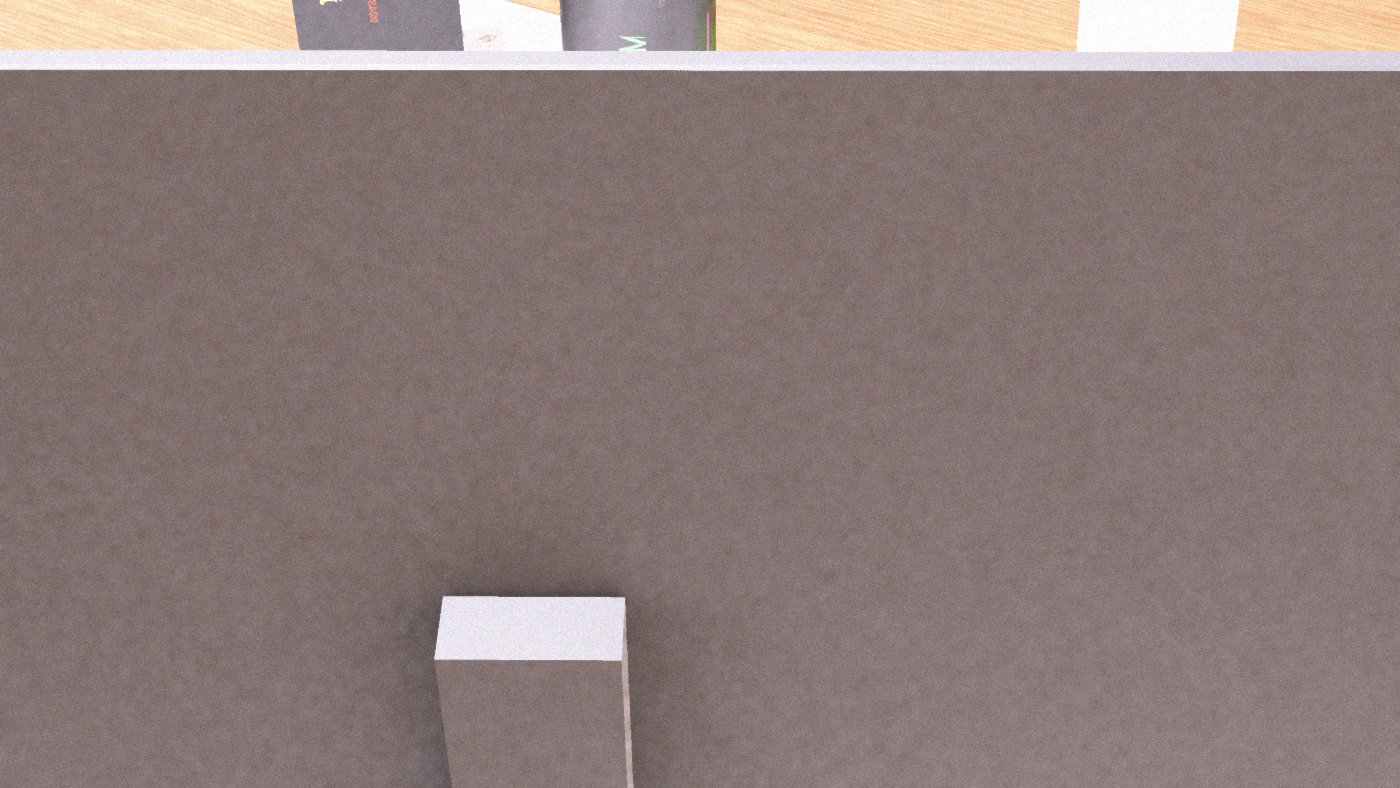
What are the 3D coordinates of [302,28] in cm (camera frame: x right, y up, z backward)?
(-23.2, 21.4, -122.6)

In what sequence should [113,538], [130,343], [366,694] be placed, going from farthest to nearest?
[366,694] > [113,538] > [130,343]

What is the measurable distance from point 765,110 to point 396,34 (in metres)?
0.76

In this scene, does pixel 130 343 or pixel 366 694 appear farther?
pixel 366 694

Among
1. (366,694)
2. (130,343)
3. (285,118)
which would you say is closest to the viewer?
(285,118)

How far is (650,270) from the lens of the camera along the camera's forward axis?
551 millimetres

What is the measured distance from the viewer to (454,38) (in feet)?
4.09

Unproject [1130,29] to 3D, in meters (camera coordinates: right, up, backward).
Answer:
(0.192, 0.163, -0.937)

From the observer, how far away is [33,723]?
679mm

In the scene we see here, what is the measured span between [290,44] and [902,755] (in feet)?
7.65

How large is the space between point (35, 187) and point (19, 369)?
64 mm

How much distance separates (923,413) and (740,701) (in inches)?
5.28

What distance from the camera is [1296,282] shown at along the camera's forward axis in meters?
0.55

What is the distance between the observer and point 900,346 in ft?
1.86

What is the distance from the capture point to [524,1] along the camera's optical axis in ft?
9.61

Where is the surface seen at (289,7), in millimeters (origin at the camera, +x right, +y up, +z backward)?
(-572, 539, -2922)

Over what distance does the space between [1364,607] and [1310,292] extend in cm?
12.9

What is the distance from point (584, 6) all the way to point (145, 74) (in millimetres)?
646

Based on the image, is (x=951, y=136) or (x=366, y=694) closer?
(x=951, y=136)

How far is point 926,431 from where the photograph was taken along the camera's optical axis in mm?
589

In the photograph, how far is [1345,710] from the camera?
66.7 centimetres

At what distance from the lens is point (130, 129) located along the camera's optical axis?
523 millimetres
